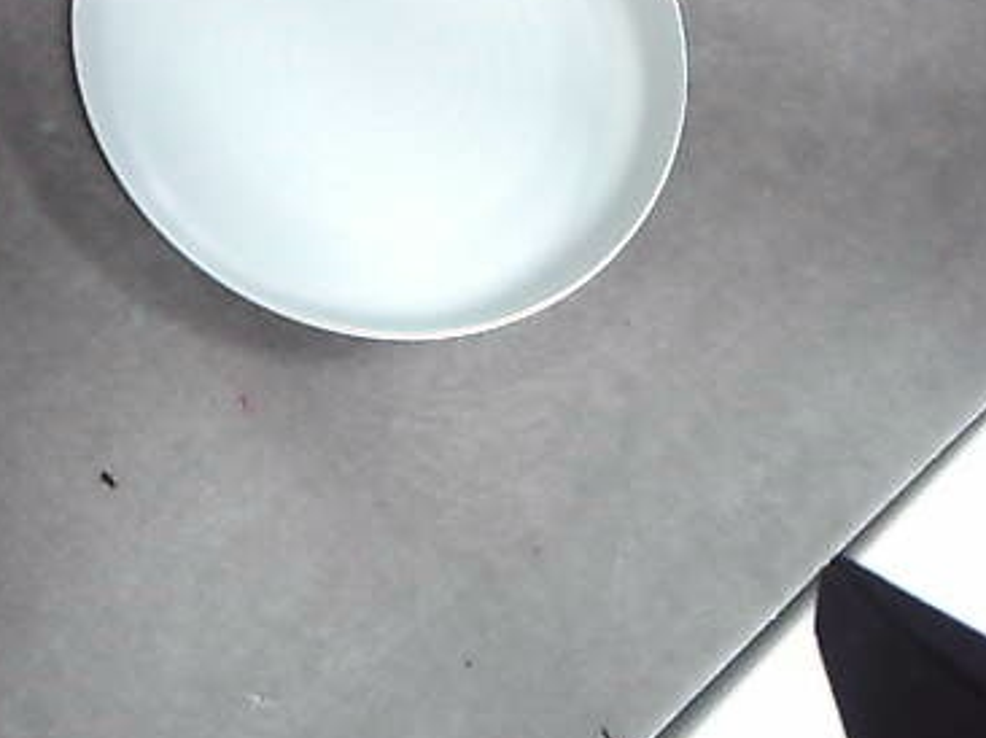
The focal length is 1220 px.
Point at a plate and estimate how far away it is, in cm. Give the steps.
Location: (383, 33)
Endpoints: (74, 49), (682, 49)
Size in pixels = 682 - 74 = 608 px
Real size ~ 18.6 cm
Depth = focal length * real size / size in pixels = 1220 * 18.6 / 608 = 37.3 cm
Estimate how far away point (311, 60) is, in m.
0.376
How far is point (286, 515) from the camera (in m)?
0.346
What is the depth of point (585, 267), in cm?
36.3
